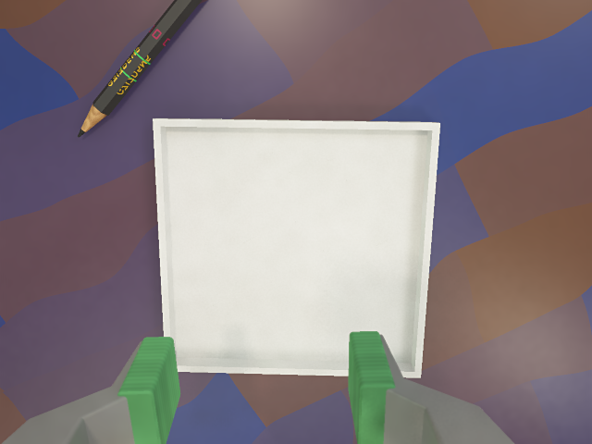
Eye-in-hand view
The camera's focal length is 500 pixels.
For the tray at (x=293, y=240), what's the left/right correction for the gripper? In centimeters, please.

right: 1.0 centimetres

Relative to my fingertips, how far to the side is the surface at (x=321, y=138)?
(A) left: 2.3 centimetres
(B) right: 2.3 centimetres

B

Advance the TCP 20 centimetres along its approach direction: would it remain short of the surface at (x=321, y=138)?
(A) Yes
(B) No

B

